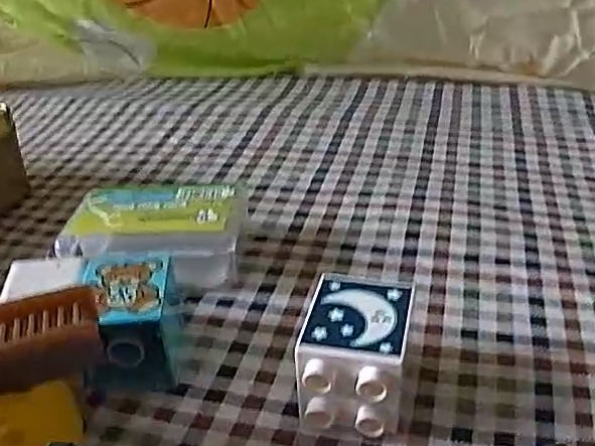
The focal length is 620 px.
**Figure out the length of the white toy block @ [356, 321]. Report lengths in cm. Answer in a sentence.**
The maximum extent of the white toy block @ [356, 321] is roughly 4.7 cm.

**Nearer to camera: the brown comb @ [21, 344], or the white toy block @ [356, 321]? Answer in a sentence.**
Of the two, the brown comb @ [21, 344] and the white toy block @ [356, 321], the one nearest the camera is the brown comb.

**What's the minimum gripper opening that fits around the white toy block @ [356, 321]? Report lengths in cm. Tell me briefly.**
Edge to edge, the white toy block @ [356, 321] spans 3.1 cm.

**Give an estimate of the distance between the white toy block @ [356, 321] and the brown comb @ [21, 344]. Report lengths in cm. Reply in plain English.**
Straight-line distance, the white toy block @ [356, 321] to the brown comb @ [21, 344]: 9.7 cm.

